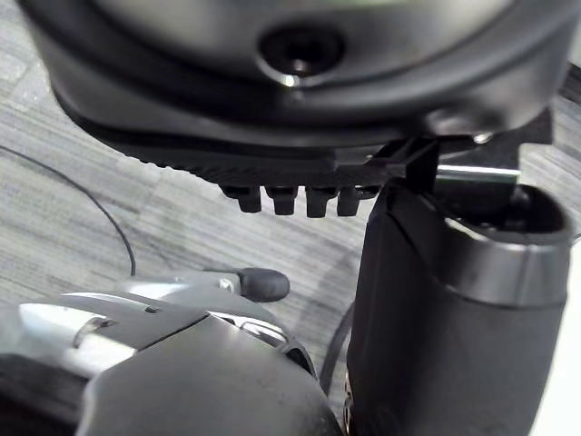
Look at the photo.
| lens-to-point at column 379, row 375 distance | 6 cm. |
| the point at column 118, row 270 distance from lens | 52 cm. |
| point-to-point distance the point at column 118, row 270–the point at column 198, row 153 | 57 cm. |
| farther of the point at column 74, row 202 and the point at column 60, row 403 | The point at column 74, row 202. |
| the point at column 356, row 23 observed depth | 4 cm. |
| the point at column 229, row 261 distance from viewpoint | 56 cm. |
